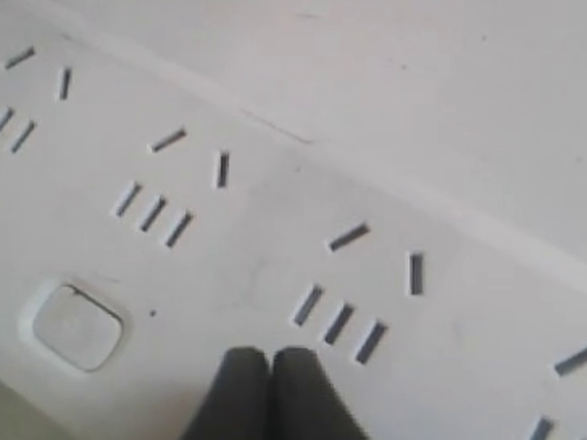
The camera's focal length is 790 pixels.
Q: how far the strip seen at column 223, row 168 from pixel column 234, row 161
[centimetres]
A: 0.2 cm
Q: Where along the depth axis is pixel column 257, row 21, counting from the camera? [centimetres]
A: 19.7 cm
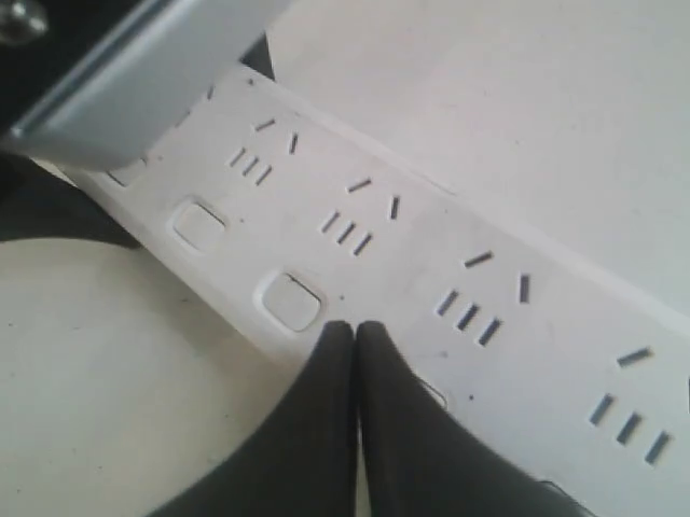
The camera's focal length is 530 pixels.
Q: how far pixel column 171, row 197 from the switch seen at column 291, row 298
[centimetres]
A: 5.1 cm
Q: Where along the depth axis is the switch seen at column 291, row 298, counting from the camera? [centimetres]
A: 14.0 cm
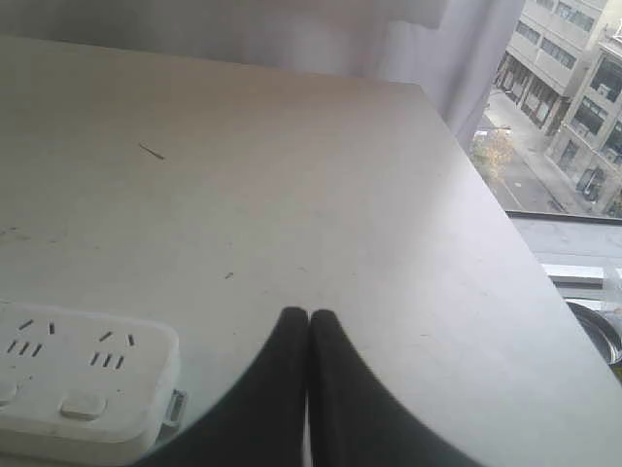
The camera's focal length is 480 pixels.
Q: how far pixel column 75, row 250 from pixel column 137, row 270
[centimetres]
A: 5.0 cm
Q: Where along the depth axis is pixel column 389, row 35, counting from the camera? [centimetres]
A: 76.6 cm
